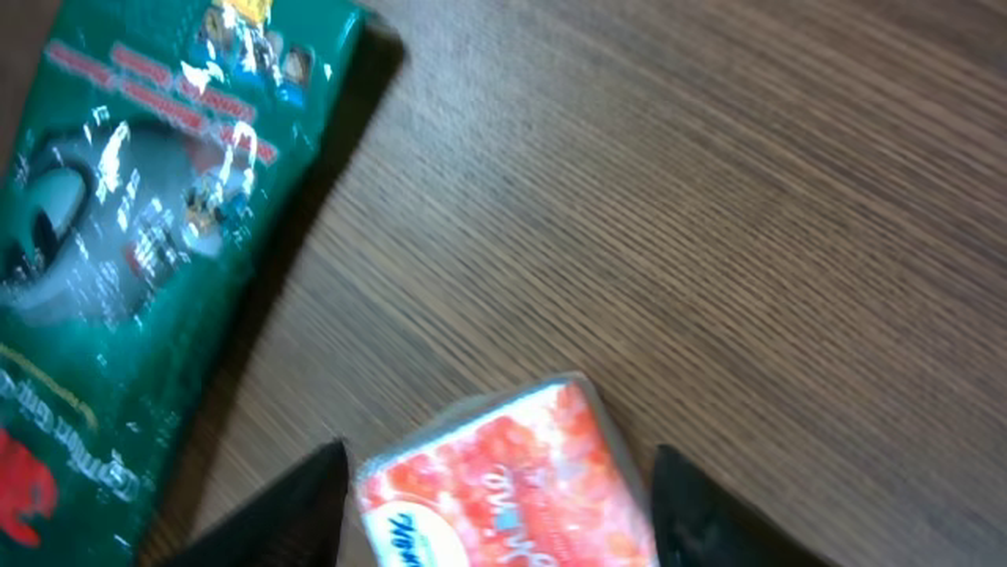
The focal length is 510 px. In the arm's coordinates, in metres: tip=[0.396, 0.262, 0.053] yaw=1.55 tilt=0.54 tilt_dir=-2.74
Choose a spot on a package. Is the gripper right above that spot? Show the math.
Package: pixel (186, 87)
Where the gripper would land: (534, 425)
Error right in the image ≈ -0.130 m
Error up in the image ≈ 0.109 m
Image right, in the arm's axes = (cos(yaw), sin(yaw)) = (cos(1.55), sin(1.55)) = (0.021, 1.000)
Image up, in the arm's axes = (-sin(yaw), cos(yaw)) = (-1.000, 0.021)
Move = error right · image right + error up · image up = -0.130 · (0.021, 1.000) + 0.109 · (-1.000, 0.021) = (-0.112, -0.128) m
Goal = tip + move = (0.396, 0.262) + (-0.112, -0.128) = (0.284, 0.134) m
Distance to move = √((-0.112)² + (-0.128)²) = 0.170 m
Lined up (within 0.02 m)? 0.170 ≥ 0.02, so no
